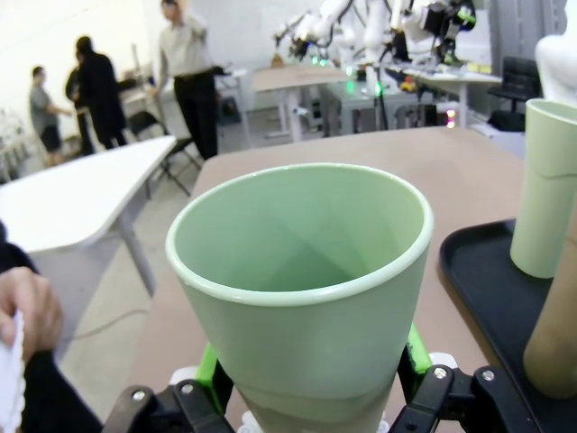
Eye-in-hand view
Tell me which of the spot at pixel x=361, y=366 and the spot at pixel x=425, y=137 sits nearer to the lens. the spot at pixel x=361, y=366
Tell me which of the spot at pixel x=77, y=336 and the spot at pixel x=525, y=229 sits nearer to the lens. the spot at pixel x=525, y=229
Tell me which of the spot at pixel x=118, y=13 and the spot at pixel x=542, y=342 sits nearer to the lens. the spot at pixel x=542, y=342
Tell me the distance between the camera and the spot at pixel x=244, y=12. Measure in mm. 3787 mm
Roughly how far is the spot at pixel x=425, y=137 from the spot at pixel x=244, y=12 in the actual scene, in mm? 4206 mm
